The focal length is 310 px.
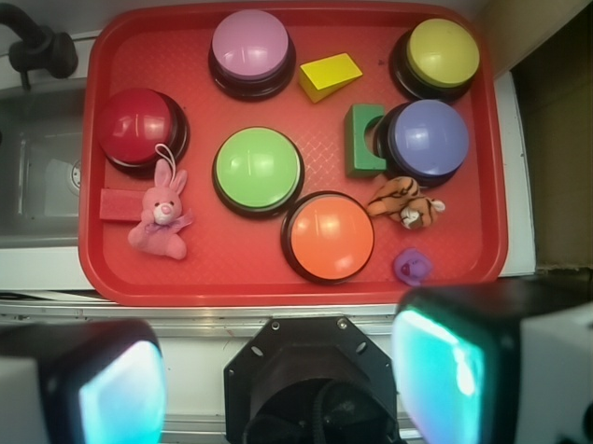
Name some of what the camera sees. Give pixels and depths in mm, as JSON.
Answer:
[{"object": "yellow button", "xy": [443, 54], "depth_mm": 285}, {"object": "red tray", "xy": [222, 256], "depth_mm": 293}, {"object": "pink bunny", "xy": [158, 222], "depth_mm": 274}, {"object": "red block", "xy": [117, 203], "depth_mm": 282}, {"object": "purple duck", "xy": [413, 266], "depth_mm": 291}, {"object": "green block", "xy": [361, 141], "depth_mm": 280}]

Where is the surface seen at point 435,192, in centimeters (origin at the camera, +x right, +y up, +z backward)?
(14.0, 3.0, -31.2)

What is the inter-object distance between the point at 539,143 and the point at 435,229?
0.154m

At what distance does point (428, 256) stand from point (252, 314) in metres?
0.180

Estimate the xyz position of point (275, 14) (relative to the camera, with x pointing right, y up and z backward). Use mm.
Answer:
(-20, 214, -309)

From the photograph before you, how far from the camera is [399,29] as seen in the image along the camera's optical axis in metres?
0.326

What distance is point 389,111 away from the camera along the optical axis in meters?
0.301

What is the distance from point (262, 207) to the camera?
0.907 ft

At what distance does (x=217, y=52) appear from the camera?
0.282 metres

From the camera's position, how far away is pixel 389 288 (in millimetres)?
292

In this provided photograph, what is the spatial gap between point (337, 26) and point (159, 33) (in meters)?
0.190

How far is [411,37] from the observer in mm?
291

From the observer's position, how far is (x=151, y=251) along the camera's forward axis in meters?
0.282

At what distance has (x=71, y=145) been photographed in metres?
0.295

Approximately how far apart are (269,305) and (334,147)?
0.166 m
